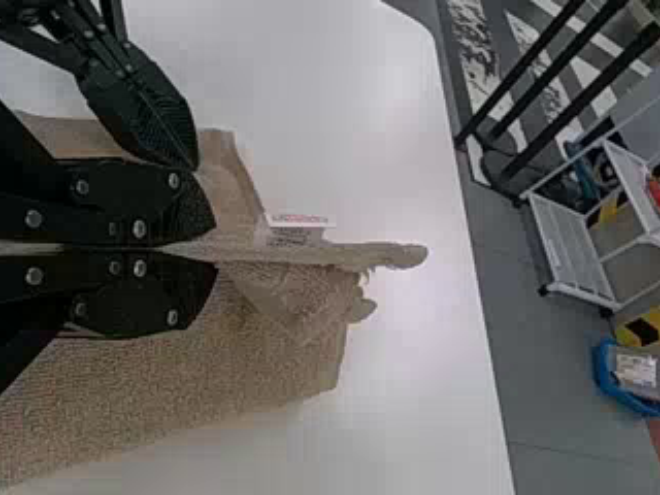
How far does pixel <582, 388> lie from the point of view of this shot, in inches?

about 64.0 in

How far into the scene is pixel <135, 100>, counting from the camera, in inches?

about 12.9 in

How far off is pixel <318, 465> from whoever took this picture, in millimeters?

about 285 mm

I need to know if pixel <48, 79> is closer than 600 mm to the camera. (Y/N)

Y

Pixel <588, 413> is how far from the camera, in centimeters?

about 156.5 cm

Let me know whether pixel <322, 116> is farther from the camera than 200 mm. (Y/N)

Y

